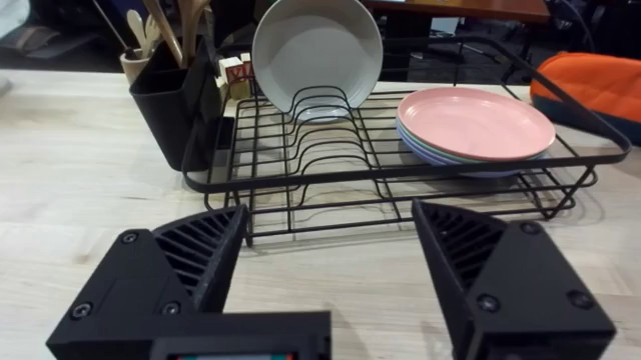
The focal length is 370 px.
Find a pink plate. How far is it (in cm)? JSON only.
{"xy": [477, 124], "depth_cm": 46.0}
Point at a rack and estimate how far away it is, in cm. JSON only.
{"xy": [292, 154], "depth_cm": 47.6}
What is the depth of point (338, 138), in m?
0.505
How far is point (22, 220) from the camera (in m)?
0.390
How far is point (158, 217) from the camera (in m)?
0.394
